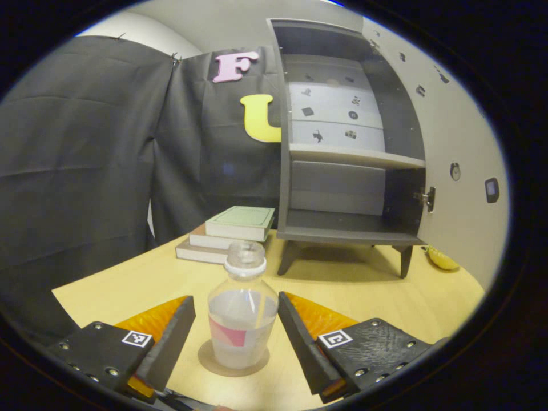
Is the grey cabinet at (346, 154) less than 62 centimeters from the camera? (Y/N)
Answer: Y
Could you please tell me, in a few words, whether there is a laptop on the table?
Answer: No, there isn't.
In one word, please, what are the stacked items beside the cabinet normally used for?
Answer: Reading
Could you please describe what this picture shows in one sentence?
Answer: A gripper with black and orange fingers is positioned around a clear bottle on a light wooden table, with stacked books and an open grey cabinet behind it.
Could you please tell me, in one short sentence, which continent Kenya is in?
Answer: Kenya is in Africa.
